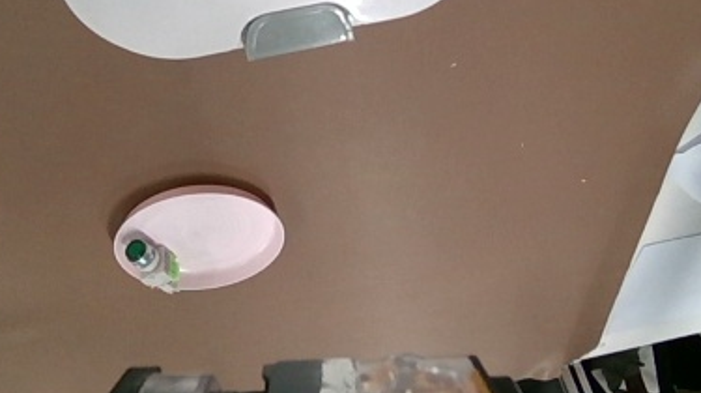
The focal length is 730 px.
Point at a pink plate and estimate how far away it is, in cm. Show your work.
Location: (221, 231)
Edge pixels: (114, 244), (283, 230)
Size in pixels = √((283 - 114)² + (244 - 230)²) = 170 px
Real size ≈ 18.3 cm
Depth = focal length × real size / size in pixels = 730 × 18.3 / 170 = 78.6 cm
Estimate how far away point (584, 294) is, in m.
1.146
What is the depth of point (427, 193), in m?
0.848
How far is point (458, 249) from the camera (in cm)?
95.8
